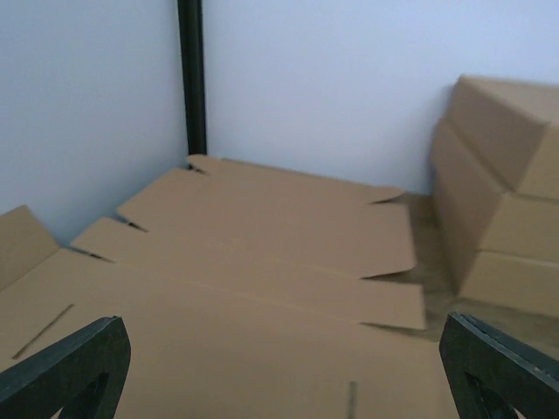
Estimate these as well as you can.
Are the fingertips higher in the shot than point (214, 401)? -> yes
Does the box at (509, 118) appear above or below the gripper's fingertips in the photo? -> above
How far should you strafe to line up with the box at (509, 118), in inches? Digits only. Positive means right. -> 8.2
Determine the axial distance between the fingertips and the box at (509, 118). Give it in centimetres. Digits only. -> 24.8
